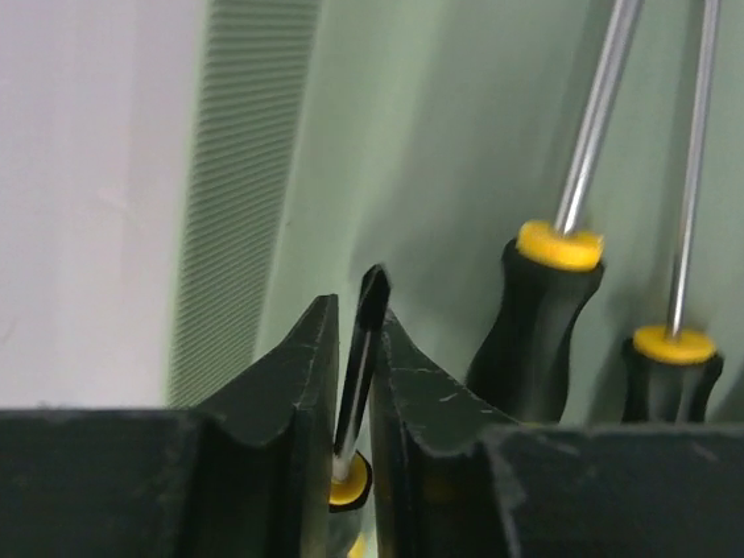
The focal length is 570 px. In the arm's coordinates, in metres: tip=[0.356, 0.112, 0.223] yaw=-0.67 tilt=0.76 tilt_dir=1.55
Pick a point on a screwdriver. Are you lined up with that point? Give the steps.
Screwdriver: at (554, 253)
Spot straight below the gripper: (367, 302)
Gap right in the picture ≈ 0.051 m
Gap up in the picture ≈ 0.026 m
Picture right, in the arm's axes = (cos(yaw), sin(yaw)) = (cos(-0.67), sin(-0.67)) = (0.784, -0.621)
Picture up, in the arm's axes = (-sin(yaw), cos(yaw)) = (0.621, 0.784)
Move = gap right × picture right + gap up × picture up = 0.051 × (0.784, -0.621) + 0.026 × (0.621, 0.784) = (0.056, -0.011) m
Goal = tip + move = (0.356, 0.112) + (0.056, -0.011) = (0.412, 0.101) m
Distance to move = √(0.056² + (-0.011)²) = 0.057 m
Lined up (within 0.02 m)? 0.057 ≥ 0.02, so no
